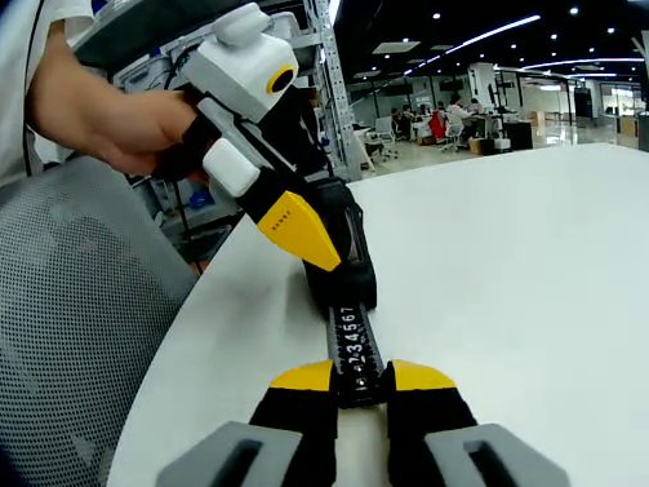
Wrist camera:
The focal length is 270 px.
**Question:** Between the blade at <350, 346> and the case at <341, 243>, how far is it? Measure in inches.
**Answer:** 3 in

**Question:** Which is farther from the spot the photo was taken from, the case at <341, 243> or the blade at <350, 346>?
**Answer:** the case

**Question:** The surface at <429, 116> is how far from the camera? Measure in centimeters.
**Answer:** 499 cm

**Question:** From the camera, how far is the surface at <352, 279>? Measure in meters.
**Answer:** 0.17 m

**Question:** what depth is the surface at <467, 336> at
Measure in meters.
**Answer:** 0.13 m

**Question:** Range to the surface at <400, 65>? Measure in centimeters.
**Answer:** 504 cm

